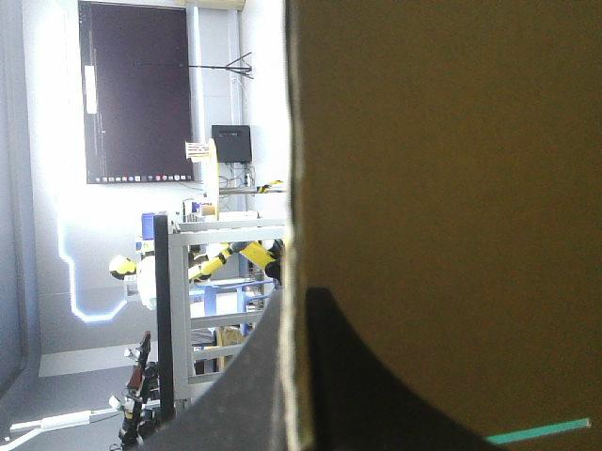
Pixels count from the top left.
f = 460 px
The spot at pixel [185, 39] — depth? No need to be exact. About 477 centimetres.
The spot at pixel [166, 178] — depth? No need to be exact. About 489 centimetres.
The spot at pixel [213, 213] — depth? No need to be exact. About 306 centimetres.
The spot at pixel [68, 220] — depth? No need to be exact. About 473 centimetres.
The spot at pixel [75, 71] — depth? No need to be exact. About 459 centimetres.
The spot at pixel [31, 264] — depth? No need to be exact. About 467 centimetres.
